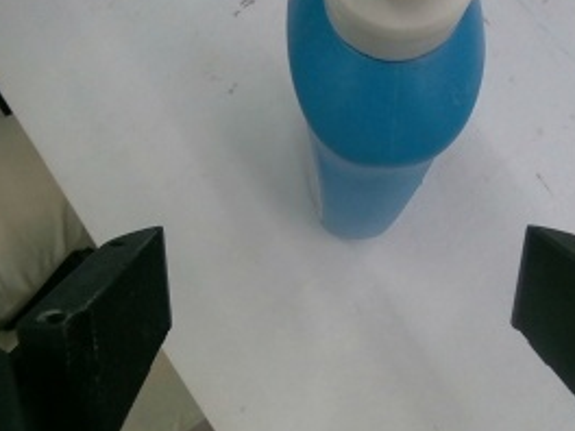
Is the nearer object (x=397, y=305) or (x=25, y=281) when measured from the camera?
(x=397, y=305)

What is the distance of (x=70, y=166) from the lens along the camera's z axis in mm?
292

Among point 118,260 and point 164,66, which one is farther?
point 164,66

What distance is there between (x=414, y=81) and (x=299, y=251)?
17.3cm

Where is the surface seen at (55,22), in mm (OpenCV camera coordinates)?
(-148, -123, 308)

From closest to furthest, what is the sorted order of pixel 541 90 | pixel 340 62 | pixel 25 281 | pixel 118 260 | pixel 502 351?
pixel 118 260 → pixel 340 62 → pixel 502 351 → pixel 541 90 → pixel 25 281

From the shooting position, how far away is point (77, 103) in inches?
11.76

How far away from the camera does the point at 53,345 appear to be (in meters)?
0.065

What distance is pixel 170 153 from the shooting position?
28.9cm

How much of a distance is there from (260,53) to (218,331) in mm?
170

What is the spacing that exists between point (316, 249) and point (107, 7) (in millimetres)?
204

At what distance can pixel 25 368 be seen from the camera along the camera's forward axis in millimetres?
66

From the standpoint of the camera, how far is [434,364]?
0.259 metres

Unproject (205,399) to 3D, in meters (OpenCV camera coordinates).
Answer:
(-0.046, 0.103, 0.264)

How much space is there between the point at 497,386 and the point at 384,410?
6.4 centimetres

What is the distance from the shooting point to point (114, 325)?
7.7cm

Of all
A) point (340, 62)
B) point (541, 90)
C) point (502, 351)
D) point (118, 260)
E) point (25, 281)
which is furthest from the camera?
point (25, 281)

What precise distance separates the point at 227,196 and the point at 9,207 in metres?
0.269

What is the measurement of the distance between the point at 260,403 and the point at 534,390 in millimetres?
151

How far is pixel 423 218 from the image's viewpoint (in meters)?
0.272

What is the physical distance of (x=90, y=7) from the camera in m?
0.308

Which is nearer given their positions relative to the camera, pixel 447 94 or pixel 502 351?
pixel 447 94

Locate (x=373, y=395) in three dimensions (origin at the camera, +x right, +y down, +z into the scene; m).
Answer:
(0.048, 0.100, 0.259)
